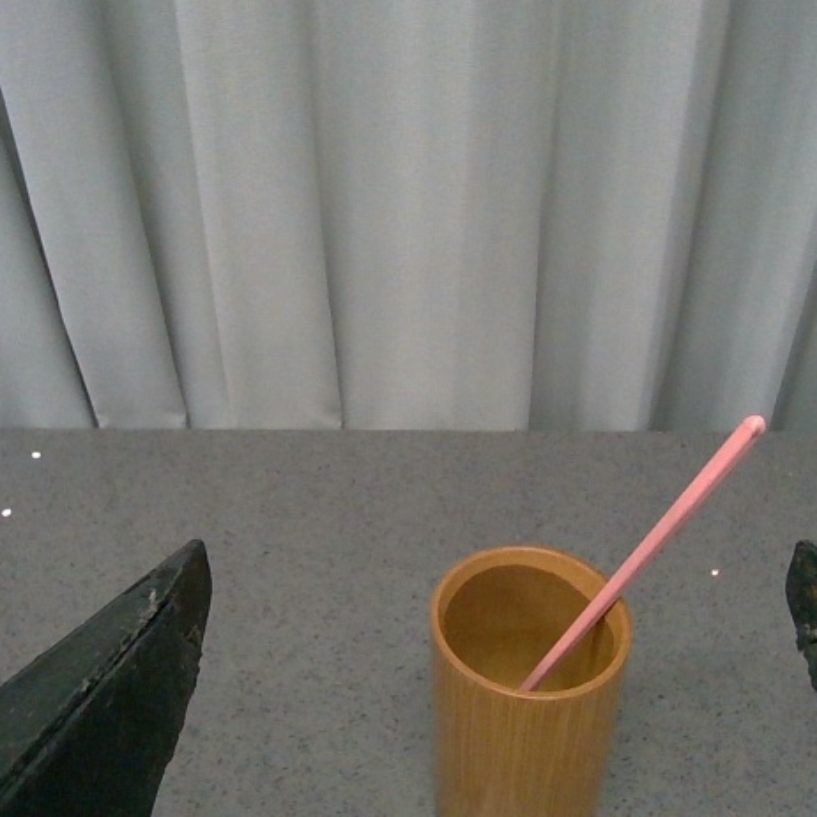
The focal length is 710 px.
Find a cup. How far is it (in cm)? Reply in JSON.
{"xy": [519, 754], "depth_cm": 26.6}
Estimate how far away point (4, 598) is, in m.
0.462
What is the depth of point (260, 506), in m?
0.542
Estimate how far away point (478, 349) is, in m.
0.596
